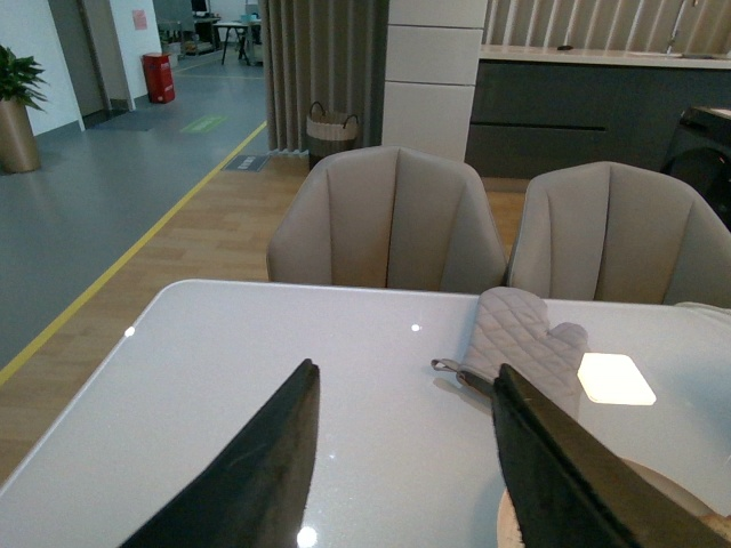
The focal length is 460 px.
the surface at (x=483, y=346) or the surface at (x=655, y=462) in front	the surface at (x=655, y=462)
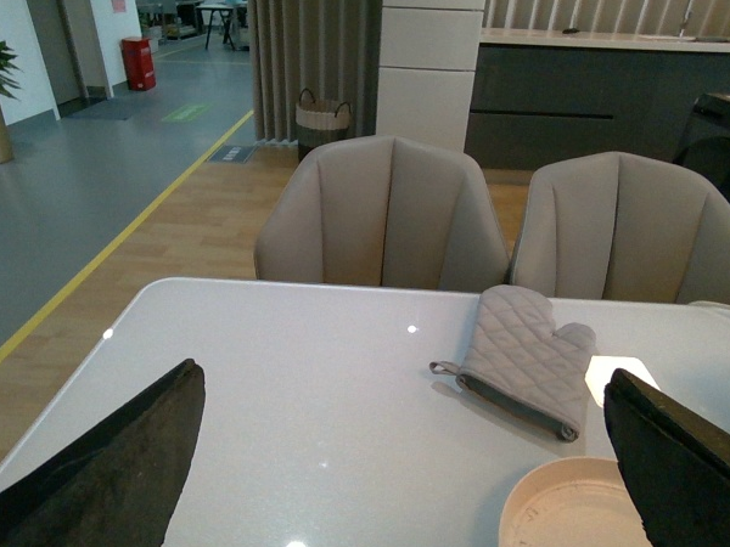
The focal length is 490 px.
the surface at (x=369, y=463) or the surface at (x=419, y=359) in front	the surface at (x=369, y=463)
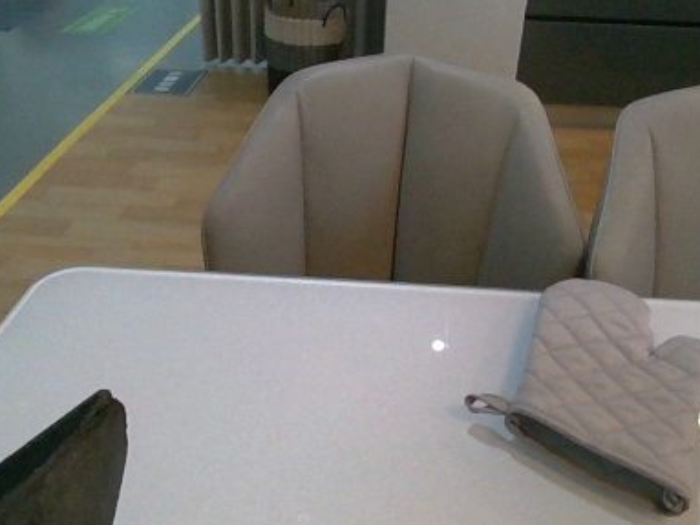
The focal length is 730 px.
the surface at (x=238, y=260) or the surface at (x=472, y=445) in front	the surface at (x=472, y=445)
